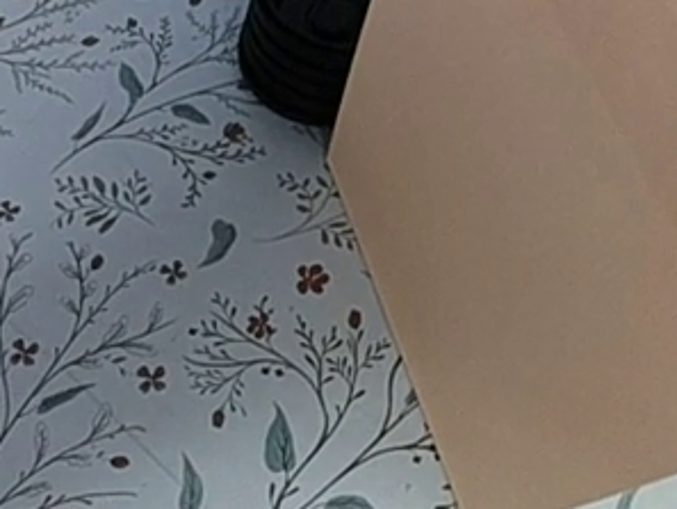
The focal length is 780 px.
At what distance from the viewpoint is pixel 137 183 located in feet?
1.290

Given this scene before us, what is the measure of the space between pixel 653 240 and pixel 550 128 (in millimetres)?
45

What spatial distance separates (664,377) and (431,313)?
14.3cm

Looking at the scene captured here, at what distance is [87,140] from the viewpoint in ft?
1.305

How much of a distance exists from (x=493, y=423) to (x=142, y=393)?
161mm

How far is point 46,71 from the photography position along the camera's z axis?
0.411m

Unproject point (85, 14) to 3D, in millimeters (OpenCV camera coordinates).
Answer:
(-152, -140, 432)

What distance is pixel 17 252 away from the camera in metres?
0.366

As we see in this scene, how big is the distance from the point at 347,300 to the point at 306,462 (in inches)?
3.29

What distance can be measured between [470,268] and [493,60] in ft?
0.267

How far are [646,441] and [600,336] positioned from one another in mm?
32

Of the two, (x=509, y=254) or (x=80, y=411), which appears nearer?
(x=509, y=254)

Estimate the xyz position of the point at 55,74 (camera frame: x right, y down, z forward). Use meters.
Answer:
(-0.161, -0.099, 0.412)

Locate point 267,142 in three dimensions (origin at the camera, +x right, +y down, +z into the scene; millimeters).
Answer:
(-38, -60, 416)

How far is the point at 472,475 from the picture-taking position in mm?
321

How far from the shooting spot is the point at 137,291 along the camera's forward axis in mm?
369

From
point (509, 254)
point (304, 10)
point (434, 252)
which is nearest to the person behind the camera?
point (509, 254)

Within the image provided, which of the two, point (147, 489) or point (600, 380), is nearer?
point (600, 380)

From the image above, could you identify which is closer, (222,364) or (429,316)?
(429,316)

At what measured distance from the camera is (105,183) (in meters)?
0.390

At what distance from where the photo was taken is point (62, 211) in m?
0.379

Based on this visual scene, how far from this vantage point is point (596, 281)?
20.1 centimetres

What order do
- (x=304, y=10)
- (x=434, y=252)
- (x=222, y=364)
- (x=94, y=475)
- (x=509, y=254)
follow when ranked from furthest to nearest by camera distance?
1. (x=304, y=10)
2. (x=222, y=364)
3. (x=94, y=475)
4. (x=434, y=252)
5. (x=509, y=254)
